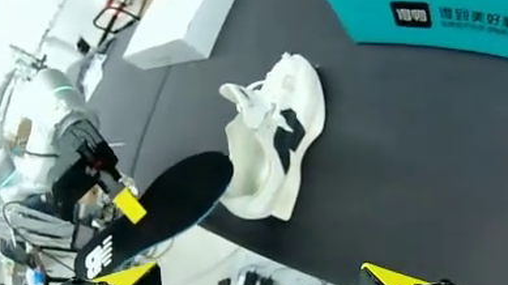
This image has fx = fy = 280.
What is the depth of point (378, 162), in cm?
38.2
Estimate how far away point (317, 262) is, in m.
0.402
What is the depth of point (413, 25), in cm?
33.0
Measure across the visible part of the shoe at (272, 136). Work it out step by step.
Physical size ≈ 24.9 cm
Edges: (272, 68), (274, 217)
Size in pixels = √((274 - 272)² + (217 - 68)²) = 149 px
